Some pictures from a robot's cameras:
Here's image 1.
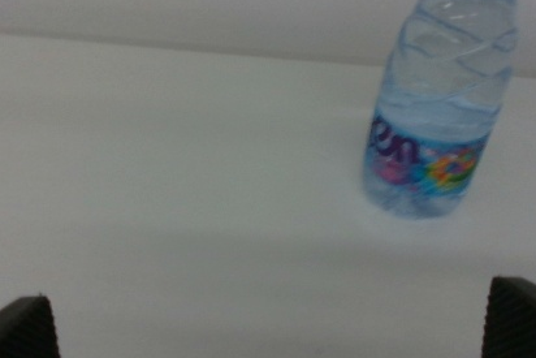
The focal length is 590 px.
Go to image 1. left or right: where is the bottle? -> right
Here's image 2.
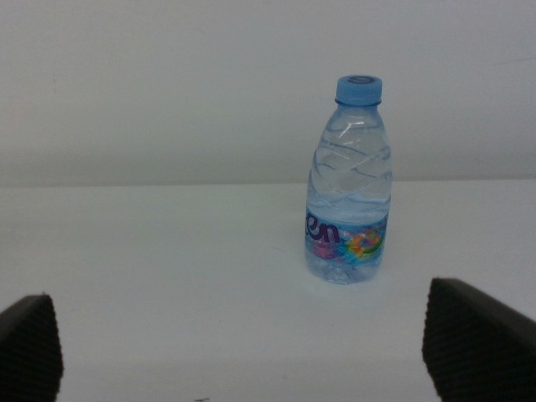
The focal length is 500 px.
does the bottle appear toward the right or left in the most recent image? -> right
